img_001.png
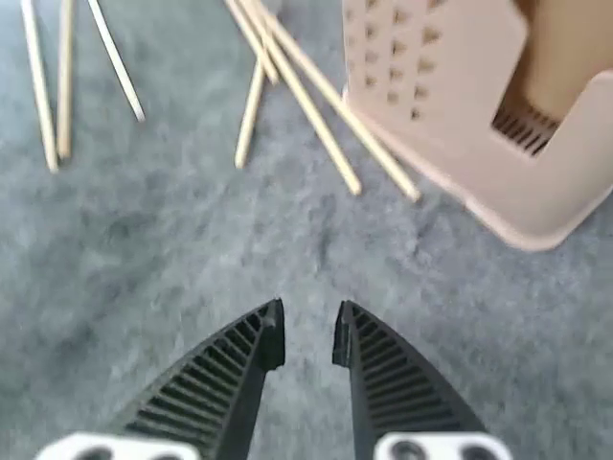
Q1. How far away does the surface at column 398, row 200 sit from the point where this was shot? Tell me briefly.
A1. 22.4 cm, roughly.

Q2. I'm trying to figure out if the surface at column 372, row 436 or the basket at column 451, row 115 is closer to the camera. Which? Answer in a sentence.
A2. It's the surface at column 372, row 436.

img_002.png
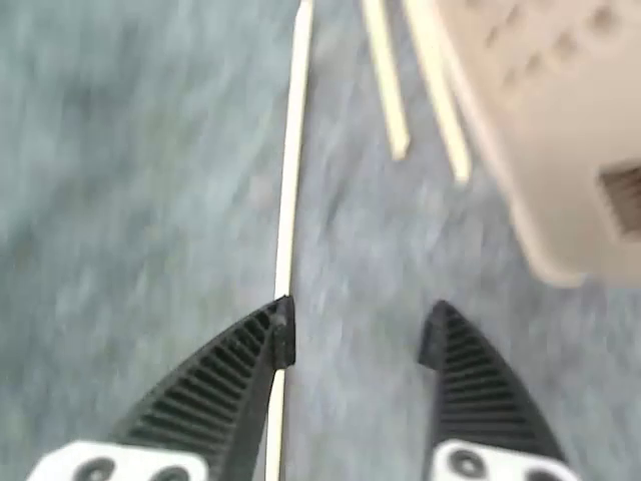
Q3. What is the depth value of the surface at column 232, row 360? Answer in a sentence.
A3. The camera is 10.3 cm from the surface at column 232, row 360.

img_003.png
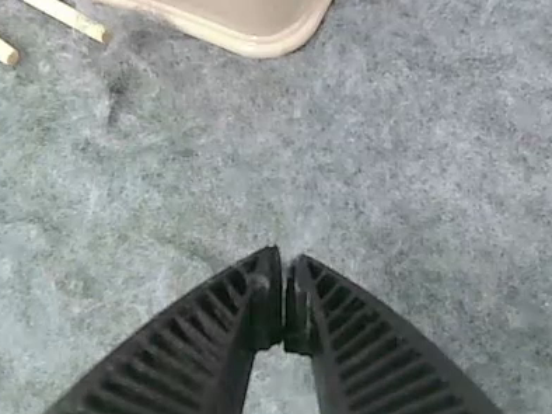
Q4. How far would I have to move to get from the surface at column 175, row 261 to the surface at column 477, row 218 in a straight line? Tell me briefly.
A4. Roughly 8.4 cm.

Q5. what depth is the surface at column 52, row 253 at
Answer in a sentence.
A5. The camera is 18.3 cm from the surface at column 52, row 253.

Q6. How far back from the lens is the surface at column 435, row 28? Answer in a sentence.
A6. The surface at column 435, row 28 sits about 19.5 cm away.

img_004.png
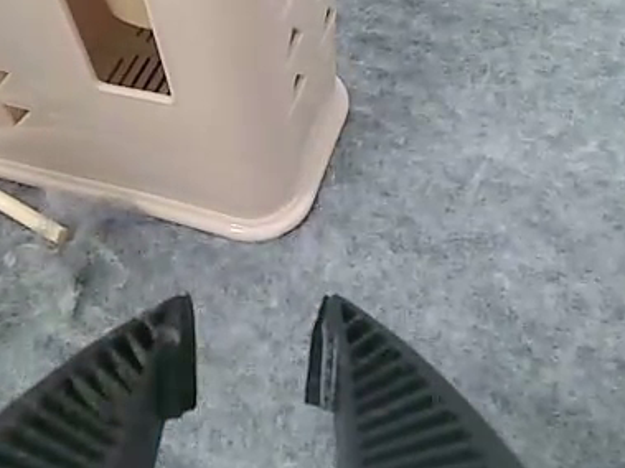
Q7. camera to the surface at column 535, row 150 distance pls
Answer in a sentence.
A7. I'd estimate 23.4 cm.

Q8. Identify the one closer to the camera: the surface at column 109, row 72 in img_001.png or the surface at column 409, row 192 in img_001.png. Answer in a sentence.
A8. It looks like the surface at column 409, row 192 in img_001.png is nearer.

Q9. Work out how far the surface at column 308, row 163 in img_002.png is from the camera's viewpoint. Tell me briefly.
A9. Somewhere near 18.8 cm.

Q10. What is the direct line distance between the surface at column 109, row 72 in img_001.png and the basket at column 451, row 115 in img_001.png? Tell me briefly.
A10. 22.0 cm

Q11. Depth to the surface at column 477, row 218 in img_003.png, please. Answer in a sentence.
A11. I'd say 17.2 cm.

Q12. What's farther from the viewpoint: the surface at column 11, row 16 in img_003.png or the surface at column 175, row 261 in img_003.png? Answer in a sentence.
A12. The farther one is the surface at column 11, row 16 in img_003.png.

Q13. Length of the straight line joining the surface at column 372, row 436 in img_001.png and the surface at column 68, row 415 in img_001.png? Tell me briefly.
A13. Straight line: 16.8 cm.

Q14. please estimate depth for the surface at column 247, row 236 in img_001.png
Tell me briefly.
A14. Around 22.2 cm.

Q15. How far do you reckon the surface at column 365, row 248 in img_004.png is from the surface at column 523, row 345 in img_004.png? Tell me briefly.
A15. About 4.9 cm apart.

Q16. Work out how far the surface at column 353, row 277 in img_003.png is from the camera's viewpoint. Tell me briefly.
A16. 17.1 cm.

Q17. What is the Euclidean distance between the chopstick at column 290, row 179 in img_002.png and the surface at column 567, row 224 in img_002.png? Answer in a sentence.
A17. That's roughly 10.8 cm.

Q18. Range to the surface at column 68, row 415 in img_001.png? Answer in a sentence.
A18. It's 19.1 cm away.

